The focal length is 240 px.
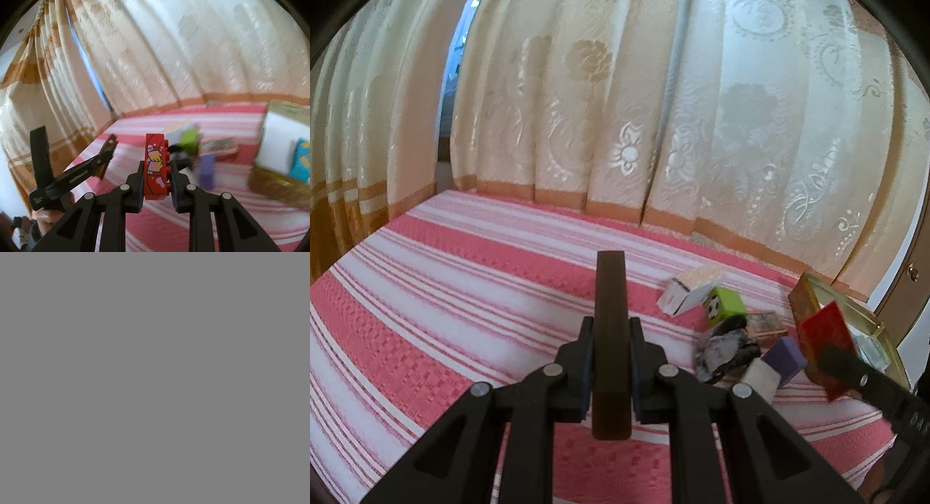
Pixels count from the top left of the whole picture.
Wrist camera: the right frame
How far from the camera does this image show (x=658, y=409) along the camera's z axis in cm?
6.3

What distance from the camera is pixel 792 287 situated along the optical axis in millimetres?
372

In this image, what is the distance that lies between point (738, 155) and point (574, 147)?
266mm

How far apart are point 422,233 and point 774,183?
54.7cm

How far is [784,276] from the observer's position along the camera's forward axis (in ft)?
1.322

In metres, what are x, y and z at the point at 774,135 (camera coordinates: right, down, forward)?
(0.247, -0.190, 0.291)

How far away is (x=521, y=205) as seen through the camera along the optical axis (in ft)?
1.265

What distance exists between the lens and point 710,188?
390mm

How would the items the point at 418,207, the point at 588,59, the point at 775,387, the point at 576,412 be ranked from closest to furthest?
1. the point at 576,412
2. the point at 775,387
3. the point at 588,59
4. the point at 418,207

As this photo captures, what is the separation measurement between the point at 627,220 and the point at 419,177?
0.395 m

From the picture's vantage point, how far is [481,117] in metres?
0.321

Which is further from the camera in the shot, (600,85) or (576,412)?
(600,85)

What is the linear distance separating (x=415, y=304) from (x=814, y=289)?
0.491 meters

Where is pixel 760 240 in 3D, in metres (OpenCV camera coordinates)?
(0.267, -0.025, 0.398)

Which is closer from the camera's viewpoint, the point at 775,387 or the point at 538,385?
the point at 538,385

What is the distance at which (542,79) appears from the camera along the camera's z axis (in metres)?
0.288

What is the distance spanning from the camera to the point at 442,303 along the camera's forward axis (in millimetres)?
172
